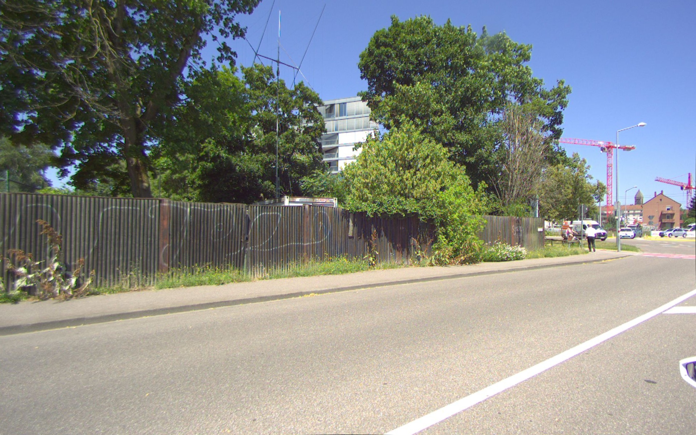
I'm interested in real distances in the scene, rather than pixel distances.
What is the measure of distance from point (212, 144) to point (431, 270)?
21612 mm

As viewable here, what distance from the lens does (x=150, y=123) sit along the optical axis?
15365 millimetres

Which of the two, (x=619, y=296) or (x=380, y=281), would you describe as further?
(x=380, y=281)

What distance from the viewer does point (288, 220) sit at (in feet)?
35.2

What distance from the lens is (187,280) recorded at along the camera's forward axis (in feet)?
28.6

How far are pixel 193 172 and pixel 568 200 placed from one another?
36.2 m

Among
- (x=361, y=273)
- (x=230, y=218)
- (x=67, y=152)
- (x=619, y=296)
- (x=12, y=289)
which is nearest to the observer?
(x=12, y=289)

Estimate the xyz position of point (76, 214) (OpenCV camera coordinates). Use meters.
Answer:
(-5.93, -0.11, 7.72)

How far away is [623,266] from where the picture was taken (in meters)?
13.6

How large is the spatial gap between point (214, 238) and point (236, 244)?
60cm

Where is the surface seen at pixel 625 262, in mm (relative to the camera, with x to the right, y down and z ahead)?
(12010, 1777, 15570)

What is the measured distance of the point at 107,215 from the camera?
8.03 m

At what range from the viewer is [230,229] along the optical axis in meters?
9.59

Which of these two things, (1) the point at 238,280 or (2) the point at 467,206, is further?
(2) the point at 467,206

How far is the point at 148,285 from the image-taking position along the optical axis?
842 cm

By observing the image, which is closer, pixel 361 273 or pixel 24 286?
pixel 24 286

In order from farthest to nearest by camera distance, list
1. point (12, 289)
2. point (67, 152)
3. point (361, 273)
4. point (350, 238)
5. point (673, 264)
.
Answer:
point (67, 152), point (673, 264), point (350, 238), point (361, 273), point (12, 289)

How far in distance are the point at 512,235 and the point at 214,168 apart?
21.1m

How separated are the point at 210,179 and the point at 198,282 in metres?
23.4

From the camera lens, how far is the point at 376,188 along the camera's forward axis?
17502 millimetres

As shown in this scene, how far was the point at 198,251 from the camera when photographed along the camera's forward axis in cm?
922

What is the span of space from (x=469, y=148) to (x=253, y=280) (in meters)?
15.6

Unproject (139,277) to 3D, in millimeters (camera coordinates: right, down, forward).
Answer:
(-4923, 1294, 8323)
